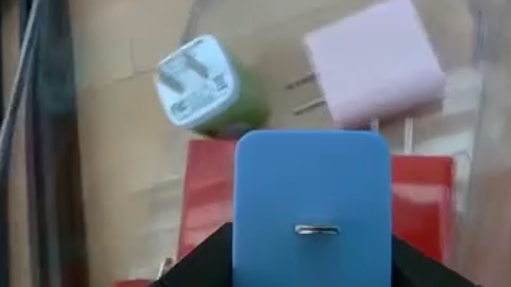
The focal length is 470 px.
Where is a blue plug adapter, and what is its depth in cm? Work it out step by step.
Pixel: (312, 261)
Endpoints: (233, 273), (390, 275)
Span in the image = √((390 - 233)² + (275 - 273)²) = 157 px
True span ≈ 2.8 cm
Distance = focal length · true span / span in the image = 470 · 2.8 / 157 = 8.4 cm
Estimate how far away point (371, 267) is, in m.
0.080
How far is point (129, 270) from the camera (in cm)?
23.7
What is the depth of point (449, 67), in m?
0.196
